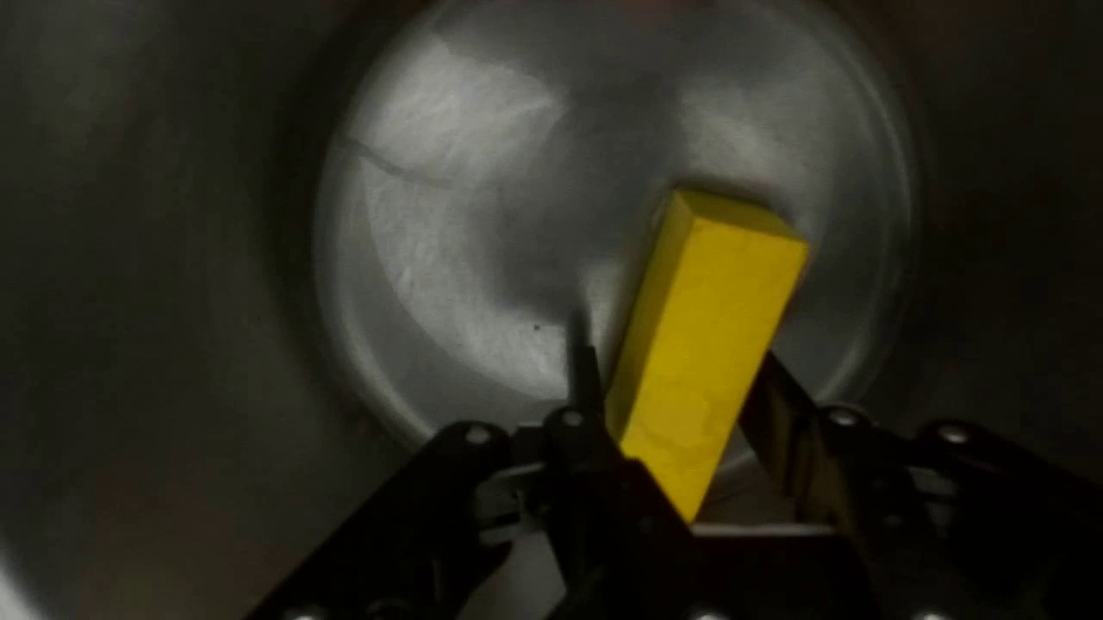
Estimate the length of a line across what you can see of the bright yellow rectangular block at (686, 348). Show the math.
True size ≈ 3.4 cm
Endpoints: (627, 323), (755, 378)
Size in the image = √((755 - 627)² + (378 - 323)²) = 139 px
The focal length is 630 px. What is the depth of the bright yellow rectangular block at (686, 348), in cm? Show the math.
Depth = focal length · true size / size in the image = 630 · 3.4 / 139 = 15.4 cm
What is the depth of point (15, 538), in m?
0.10
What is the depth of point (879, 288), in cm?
16.4
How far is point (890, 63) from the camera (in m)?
0.14
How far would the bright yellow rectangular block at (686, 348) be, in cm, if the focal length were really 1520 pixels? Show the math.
Depth = focal length · true size / size in the image = 1520 · 3.4 / 139 = 37.2 cm
